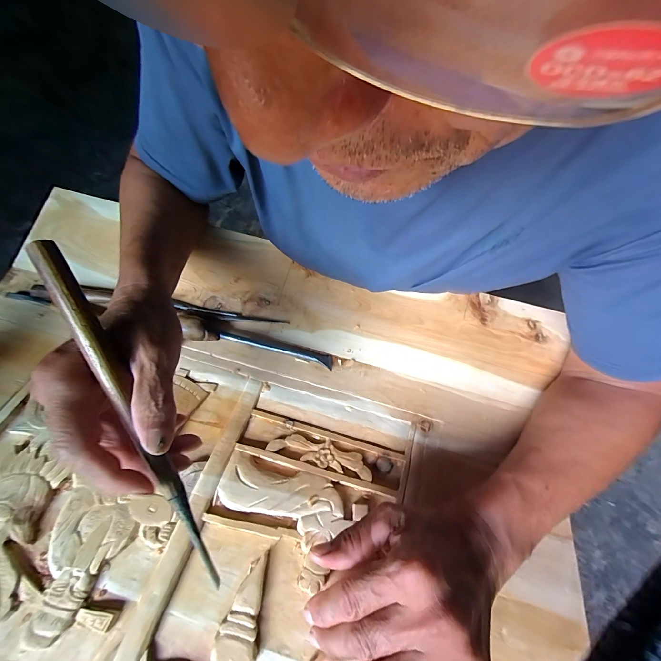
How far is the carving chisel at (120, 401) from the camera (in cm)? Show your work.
Opposite edges: (31, 241), (219, 578)
Actual size ≈ 24.0 cm
Size in the image = sqrt((219 - 31)^2 + (578 - 241)^2) = 386 px
Focal length ≈ 310 px
Distance from the camera = focal length * actual size / size in the image = 310 * 24.0 / 386 = 19.3 cm
